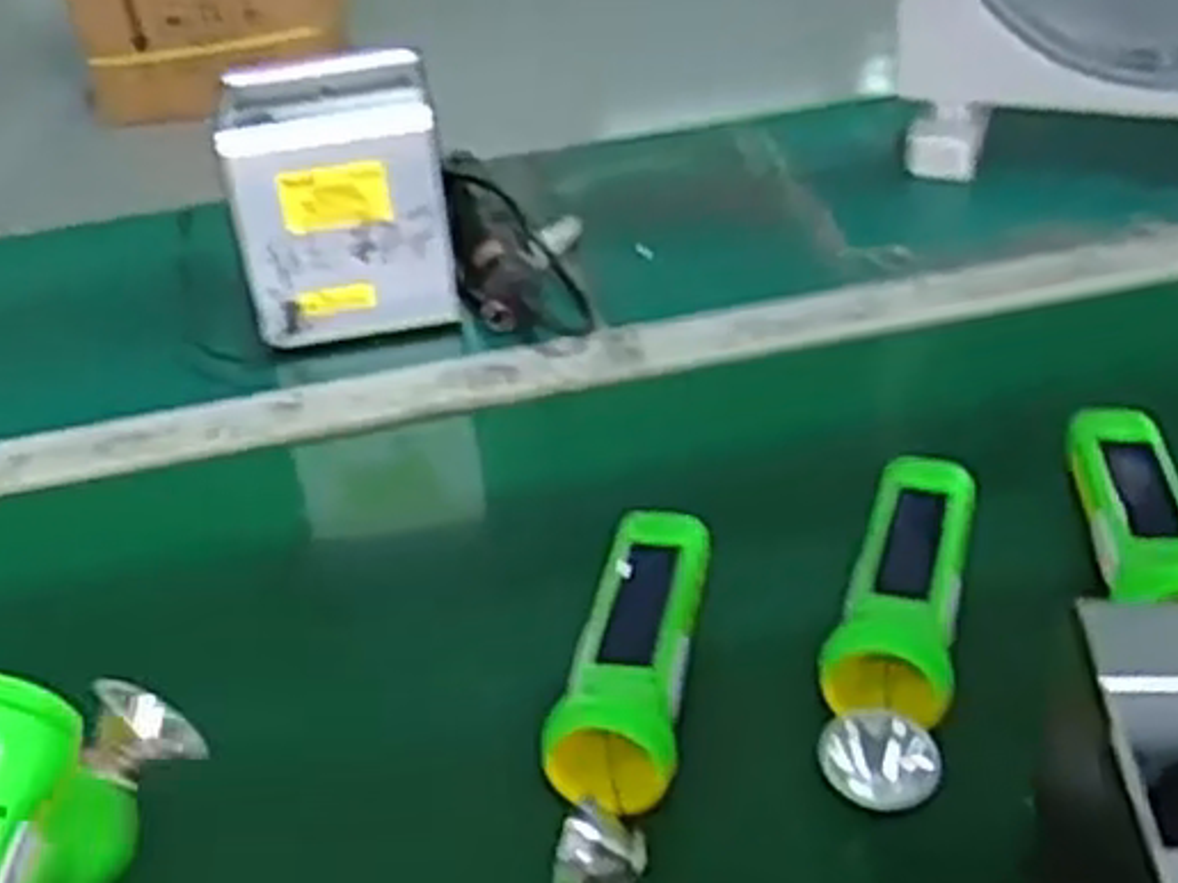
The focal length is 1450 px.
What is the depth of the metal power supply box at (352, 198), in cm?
92.0
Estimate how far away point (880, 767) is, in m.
0.58
